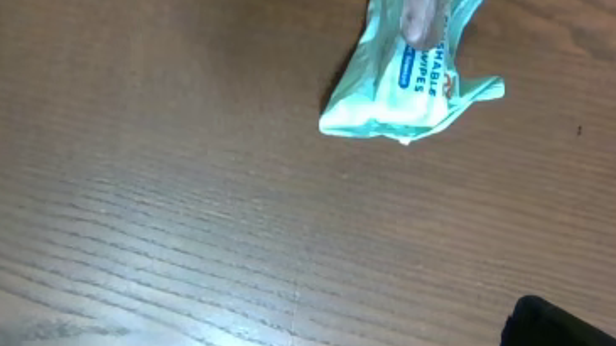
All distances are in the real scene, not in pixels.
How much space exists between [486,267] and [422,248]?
1.32 inches

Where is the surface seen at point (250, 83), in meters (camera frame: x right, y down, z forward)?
(-0.029, -0.044, 0.265)

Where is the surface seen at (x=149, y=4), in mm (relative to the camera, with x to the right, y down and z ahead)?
(-77, -82, 255)

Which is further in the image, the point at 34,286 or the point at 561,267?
the point at 561,267

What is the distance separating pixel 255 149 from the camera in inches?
10.61

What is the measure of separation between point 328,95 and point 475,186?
0.086 meters

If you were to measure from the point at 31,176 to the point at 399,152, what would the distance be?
0.599 ft

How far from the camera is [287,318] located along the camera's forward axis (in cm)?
28.1

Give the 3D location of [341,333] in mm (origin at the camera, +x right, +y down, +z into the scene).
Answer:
(16, 80, 285)

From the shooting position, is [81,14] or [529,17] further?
[529,17]

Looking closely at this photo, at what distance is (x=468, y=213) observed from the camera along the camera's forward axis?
286 millimetres

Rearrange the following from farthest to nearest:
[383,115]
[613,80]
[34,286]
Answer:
[613,80], [34,286], [383,115]

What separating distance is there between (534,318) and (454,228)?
195 millimetres

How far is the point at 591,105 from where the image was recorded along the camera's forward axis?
287mm

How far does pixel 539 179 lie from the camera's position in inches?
11.34

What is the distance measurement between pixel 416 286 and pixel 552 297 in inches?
2.72

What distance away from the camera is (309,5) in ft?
0.867

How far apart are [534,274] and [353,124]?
0.407ft

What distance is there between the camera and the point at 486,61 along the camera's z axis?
278 mm

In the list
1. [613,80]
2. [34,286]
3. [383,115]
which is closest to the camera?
[383,115]

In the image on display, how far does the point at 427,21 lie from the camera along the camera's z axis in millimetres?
230

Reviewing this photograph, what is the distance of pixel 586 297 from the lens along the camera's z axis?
0.977 ft
